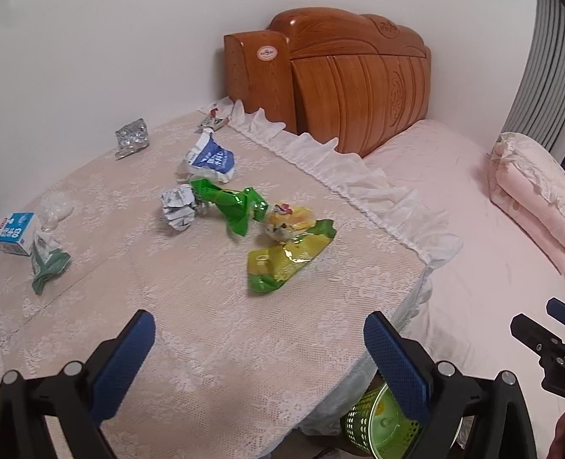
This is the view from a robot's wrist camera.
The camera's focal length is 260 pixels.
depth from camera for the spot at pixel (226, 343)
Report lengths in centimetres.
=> 22.9
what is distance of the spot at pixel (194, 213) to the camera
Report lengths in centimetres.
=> 33.7
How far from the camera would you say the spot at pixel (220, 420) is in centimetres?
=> 17.9
